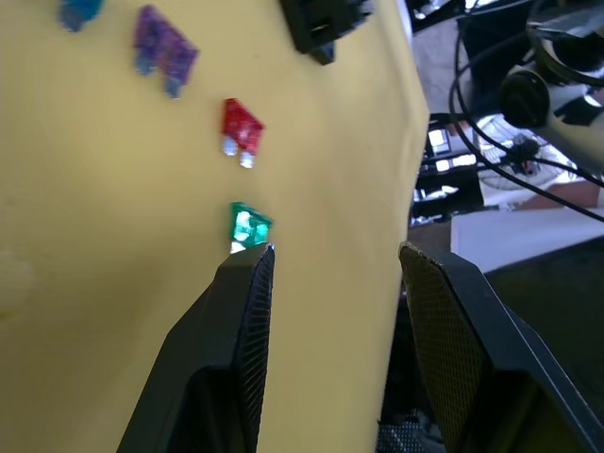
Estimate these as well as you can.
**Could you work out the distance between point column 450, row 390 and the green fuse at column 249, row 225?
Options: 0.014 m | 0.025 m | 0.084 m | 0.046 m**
0.084 m

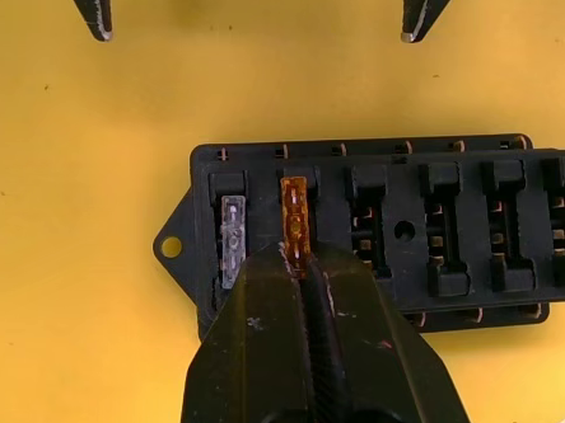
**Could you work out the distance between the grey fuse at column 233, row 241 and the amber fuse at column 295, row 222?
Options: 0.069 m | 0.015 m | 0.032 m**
0.015 m

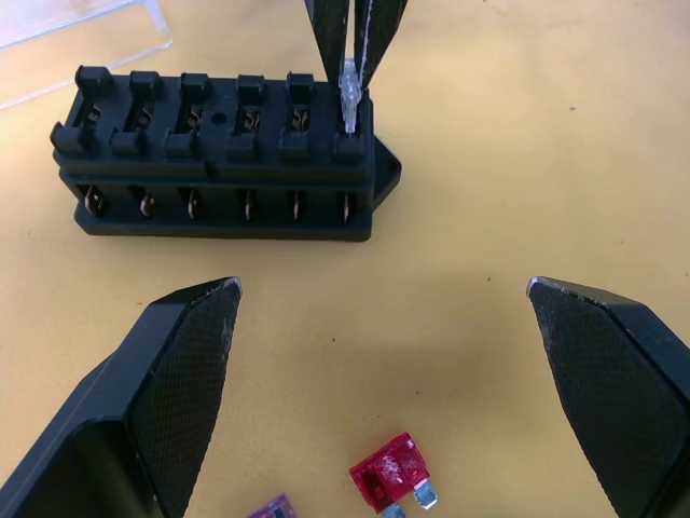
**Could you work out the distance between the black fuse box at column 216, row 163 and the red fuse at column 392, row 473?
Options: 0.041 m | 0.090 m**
0.090 m

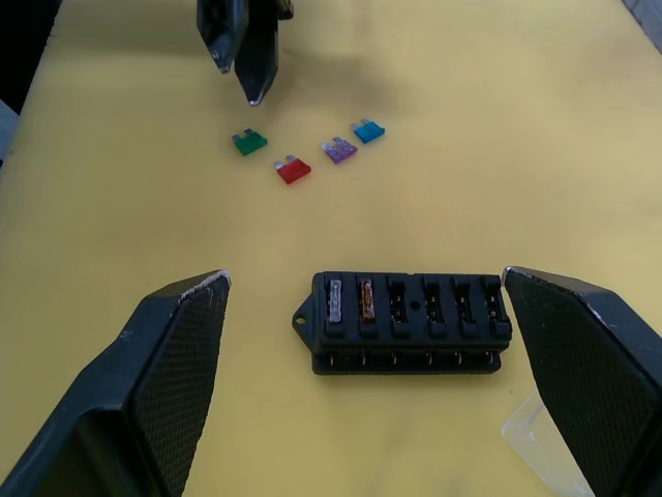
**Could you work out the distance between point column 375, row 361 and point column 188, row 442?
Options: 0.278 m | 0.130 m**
0.130 m

